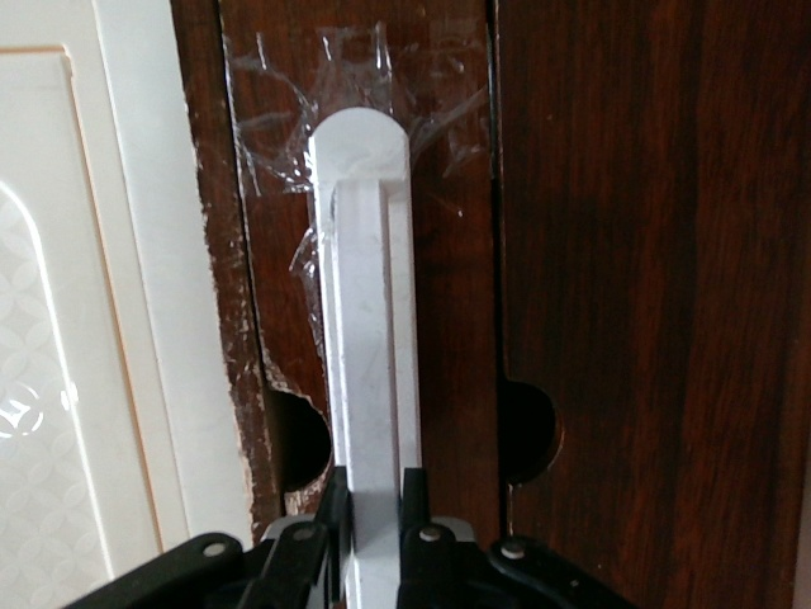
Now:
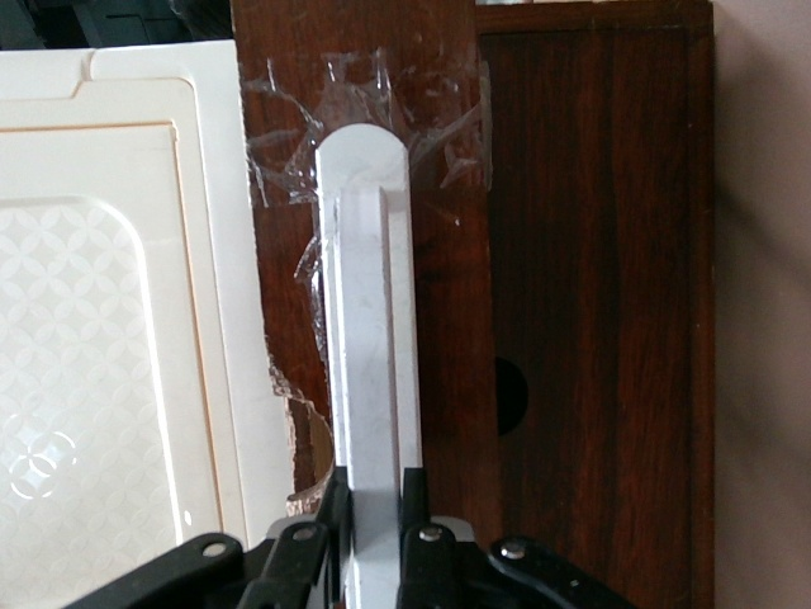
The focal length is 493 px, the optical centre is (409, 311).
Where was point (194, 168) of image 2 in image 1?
[101, 116]
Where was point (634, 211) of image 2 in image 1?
[723, 182]
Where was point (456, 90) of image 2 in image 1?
moved
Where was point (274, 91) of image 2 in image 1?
moved
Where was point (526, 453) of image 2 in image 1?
[556, 505]
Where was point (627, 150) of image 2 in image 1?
[721, 93]
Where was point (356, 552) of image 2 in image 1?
moved
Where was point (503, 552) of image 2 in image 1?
on the gripper
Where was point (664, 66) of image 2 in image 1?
out of view
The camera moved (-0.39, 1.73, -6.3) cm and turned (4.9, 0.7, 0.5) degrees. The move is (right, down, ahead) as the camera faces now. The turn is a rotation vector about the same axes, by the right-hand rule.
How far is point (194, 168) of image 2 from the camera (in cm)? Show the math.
In image 1: (101, 116)
Lens distortion: small
With the camera's turn undone = (101, 116) rotated by (-4.9, -0.7, -0.5) degrees = (100, 165)
Parallax in x = 100 - 194 = -94 px
Pixels from centre = 100 - 409 = -309 px
Depth = (focal length * move right - pixels from centre * move ahead) / parallax = (493 * (-0.39) - (-309) * (-6.3)) / (-94) = (-192.27 - 1946.7) / (-94) = -2138.97 / (-94) = 22.8 cm
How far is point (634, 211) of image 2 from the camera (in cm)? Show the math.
In image 1: (723, 182)
Lens distortion: small
With the camera's turn undone = (723, 182) rotated by (-4.9, -0.7, -0.5) degrees = (708, 224)
Parallax in x = 708 - 634 = 74 px
Pixels from centre = 708 - 409 = 299 px
Depth = (focal length * move right - pixels from centre * move ahead) / parallax = (493 * (-0.39) - 299 * (-6.3)) / 74 = (-192.27 - (-1883.7)) / 74 = 1691.43 / 74 = 22.9 cm
